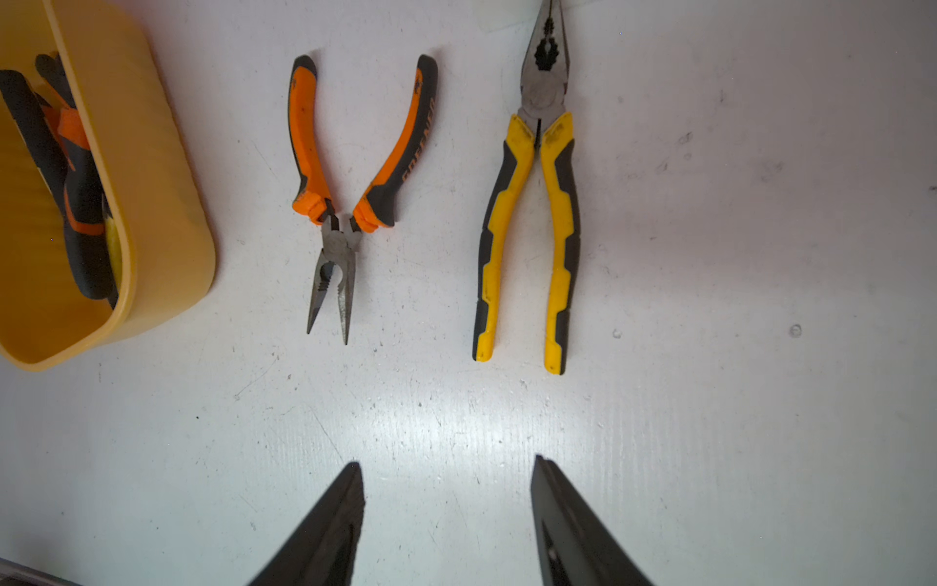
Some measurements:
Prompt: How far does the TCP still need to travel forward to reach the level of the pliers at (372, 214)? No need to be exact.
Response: About 13 centimeters.

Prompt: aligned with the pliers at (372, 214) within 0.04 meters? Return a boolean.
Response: false

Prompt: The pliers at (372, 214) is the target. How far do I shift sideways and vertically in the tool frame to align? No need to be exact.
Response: 5 centimeters left, 4 centimeters up.

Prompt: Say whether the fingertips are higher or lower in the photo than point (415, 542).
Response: Higher.

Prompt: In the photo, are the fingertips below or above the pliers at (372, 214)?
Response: Below.

